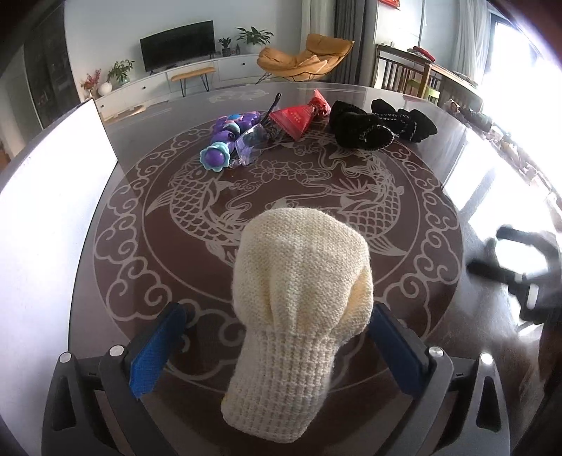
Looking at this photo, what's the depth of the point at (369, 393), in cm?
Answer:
approx. 8.7 cm
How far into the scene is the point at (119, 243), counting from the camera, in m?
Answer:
approx. 0.143 m
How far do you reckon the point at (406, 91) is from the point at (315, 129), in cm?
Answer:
approx. 209.9 cm
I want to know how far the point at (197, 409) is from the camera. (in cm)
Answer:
approx. 8.3 cm
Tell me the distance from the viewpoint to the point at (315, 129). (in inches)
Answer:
approx. 9.6 in
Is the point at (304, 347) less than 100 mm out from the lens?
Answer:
yes
